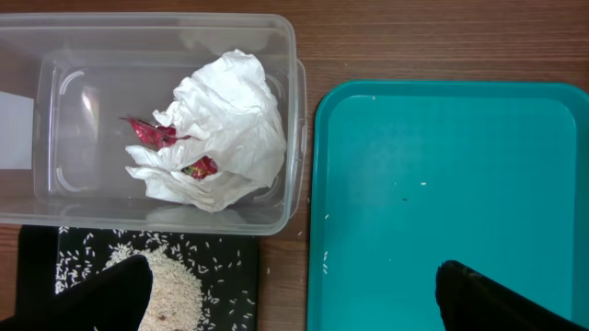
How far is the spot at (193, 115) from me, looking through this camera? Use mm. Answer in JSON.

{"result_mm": 322}

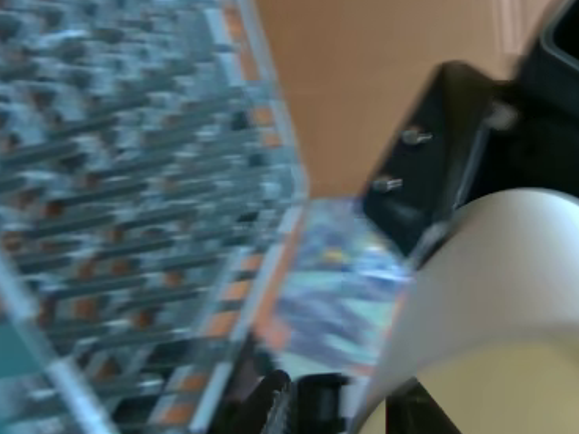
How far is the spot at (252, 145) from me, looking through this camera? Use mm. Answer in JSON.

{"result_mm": 727}

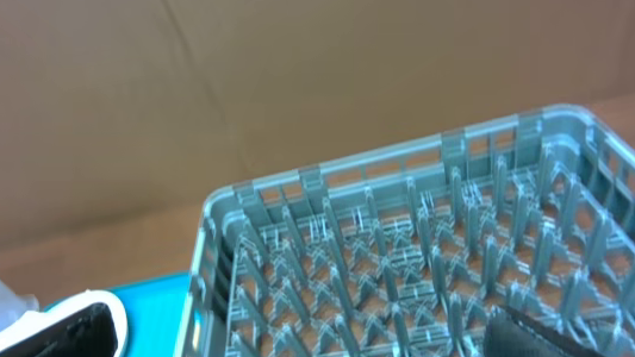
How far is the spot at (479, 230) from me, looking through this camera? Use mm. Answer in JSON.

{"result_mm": 481}

